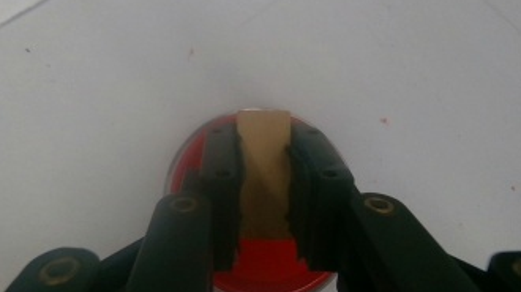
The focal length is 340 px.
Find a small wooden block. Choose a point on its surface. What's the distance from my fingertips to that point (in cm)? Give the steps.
Where the fingertips would meet: at (260, 161), depth ~ 11.2 cm
Small wooden block: at (262, 123), depth ~ 9.7 cm
Ahead = object depth - fingertip depth = 9.7 - 11.2 = -1.5 cm
Right of the fingertips ~ 0.0 cm
Down from the fingertips ~ -1.2 cm
Total distance = sqrt(ahead**2 + right**2 + down**2) = sqrt((-1.5)**2 + 0.0**2 + (-1.2)**2) = 1.9 cm
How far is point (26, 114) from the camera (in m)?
0.15
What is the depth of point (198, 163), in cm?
13.6
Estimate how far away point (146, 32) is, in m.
0.17
